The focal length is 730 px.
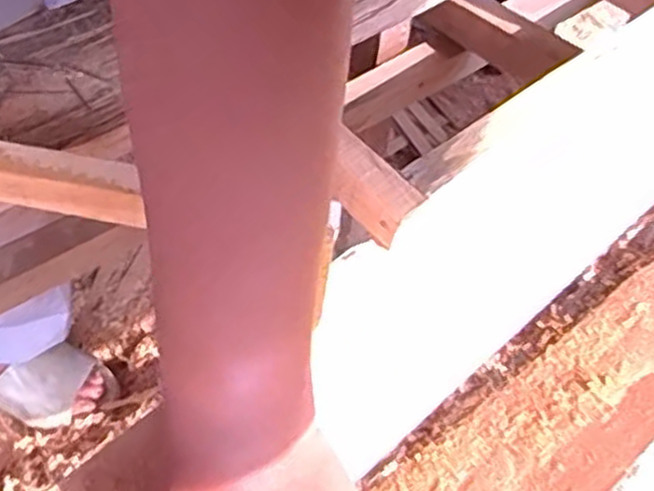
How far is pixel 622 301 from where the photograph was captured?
47.1 cm

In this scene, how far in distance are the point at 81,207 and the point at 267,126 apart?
0.818 ft

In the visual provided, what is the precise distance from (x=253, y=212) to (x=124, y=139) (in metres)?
0.29

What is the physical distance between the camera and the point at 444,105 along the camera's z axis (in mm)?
1460

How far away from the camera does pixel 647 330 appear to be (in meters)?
0.46

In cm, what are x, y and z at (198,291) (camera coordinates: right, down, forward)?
(-4.8, 1.7, 26.6)

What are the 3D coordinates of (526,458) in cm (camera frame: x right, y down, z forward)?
(9.6, 10.4, 40.9)

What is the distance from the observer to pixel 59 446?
914 millimetres

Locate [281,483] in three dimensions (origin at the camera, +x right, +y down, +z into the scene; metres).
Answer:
(-0.021, 0.096, 0.314)

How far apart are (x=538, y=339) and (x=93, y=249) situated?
1.068ft

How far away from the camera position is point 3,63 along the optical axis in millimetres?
517

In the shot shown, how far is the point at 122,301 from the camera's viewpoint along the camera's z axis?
3.737 feet

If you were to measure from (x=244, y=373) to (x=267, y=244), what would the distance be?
6.0 cm

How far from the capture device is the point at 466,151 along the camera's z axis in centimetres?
47.4

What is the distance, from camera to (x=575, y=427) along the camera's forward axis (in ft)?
1.39

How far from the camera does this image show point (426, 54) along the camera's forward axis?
725 mm

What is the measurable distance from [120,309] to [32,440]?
25.8 cm
